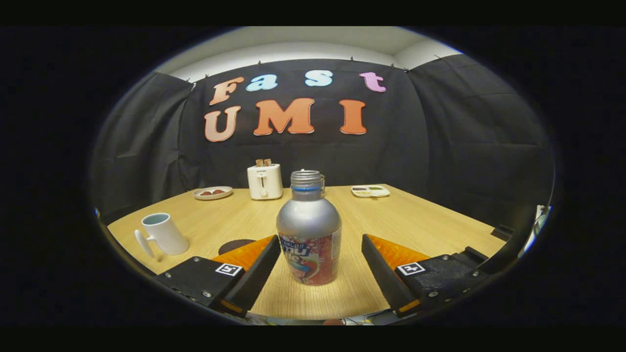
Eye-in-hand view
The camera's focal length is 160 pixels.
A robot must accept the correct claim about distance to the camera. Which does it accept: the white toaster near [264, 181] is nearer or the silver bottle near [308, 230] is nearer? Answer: the silver bottle is nearer
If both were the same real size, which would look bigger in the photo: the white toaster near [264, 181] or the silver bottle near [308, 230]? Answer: the silver bottle
